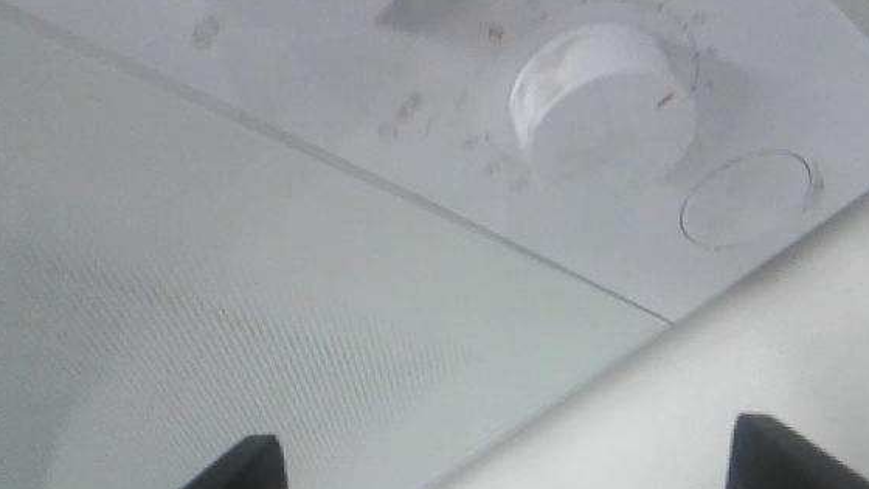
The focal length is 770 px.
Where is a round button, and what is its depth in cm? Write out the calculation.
Location: (750, 199)
Endpoints: (682, 225), (811, 173)
Span in pixels = √((811 - 682)² + (225 - 173)²) = 139 px
Actual span ≈ 3.4 cm
Depth = focal length · actual span / span in pixels = 770 · 3.4 / 139 = 18.8 cm
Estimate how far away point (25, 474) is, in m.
0.227
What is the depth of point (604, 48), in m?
0.156
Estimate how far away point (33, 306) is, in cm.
18.4
